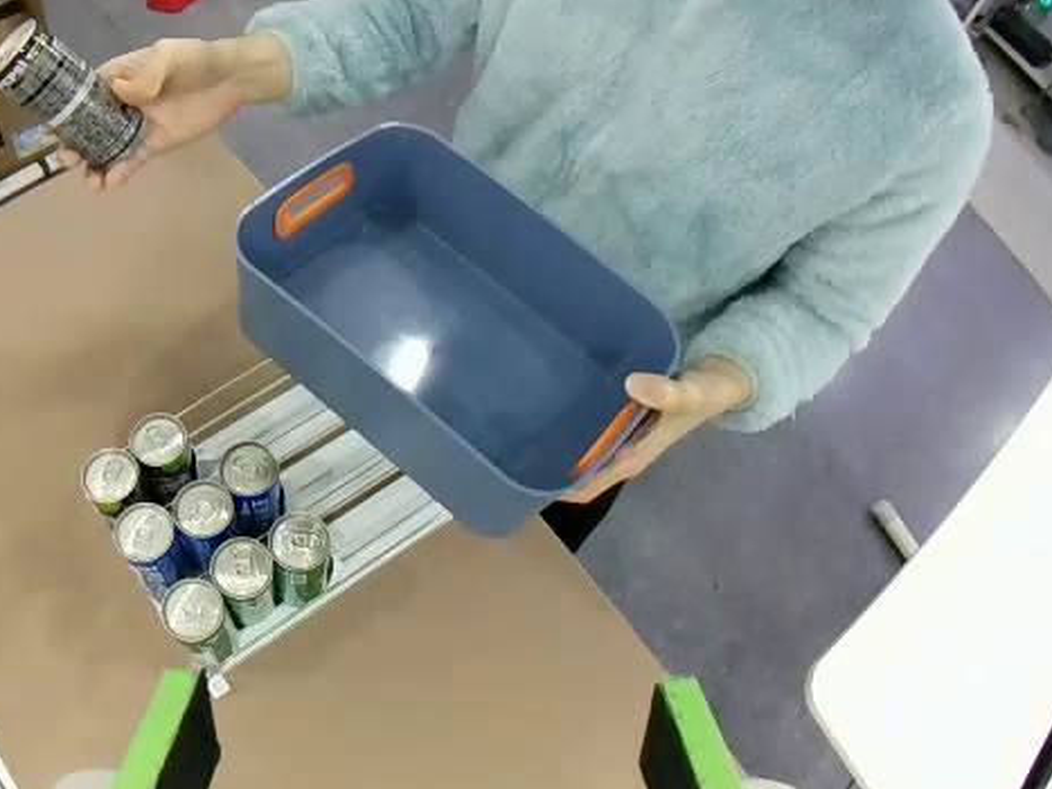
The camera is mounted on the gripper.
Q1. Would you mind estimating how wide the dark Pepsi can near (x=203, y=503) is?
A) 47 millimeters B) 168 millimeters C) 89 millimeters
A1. A)

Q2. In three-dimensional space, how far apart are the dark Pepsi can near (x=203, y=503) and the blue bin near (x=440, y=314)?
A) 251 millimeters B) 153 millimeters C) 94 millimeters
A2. A)

